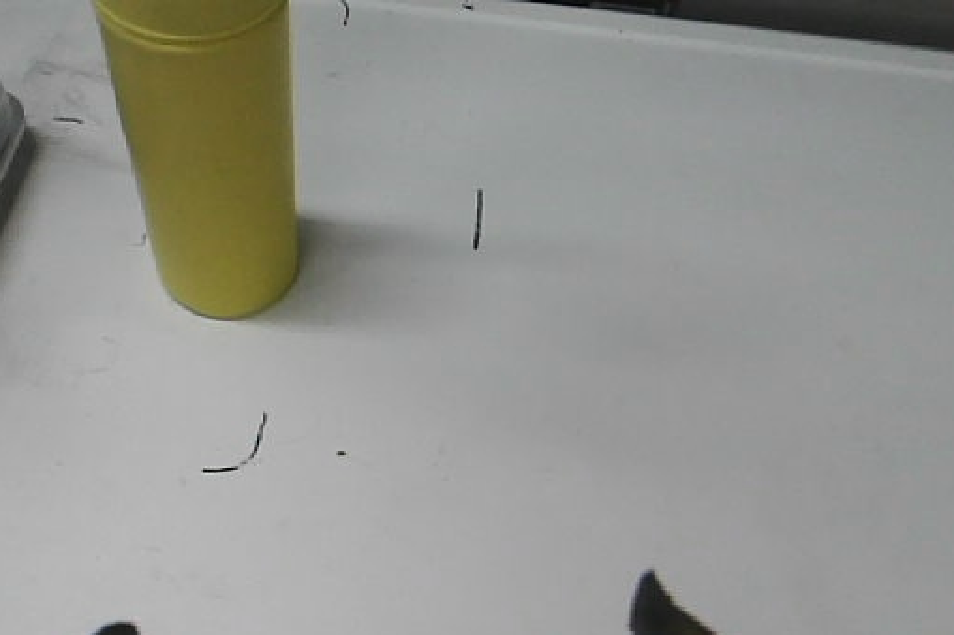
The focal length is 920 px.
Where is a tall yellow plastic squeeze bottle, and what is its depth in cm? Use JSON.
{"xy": [200, 66], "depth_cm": 29.8}
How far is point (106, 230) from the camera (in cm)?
43.5
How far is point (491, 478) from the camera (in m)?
0.38
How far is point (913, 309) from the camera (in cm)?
43.9
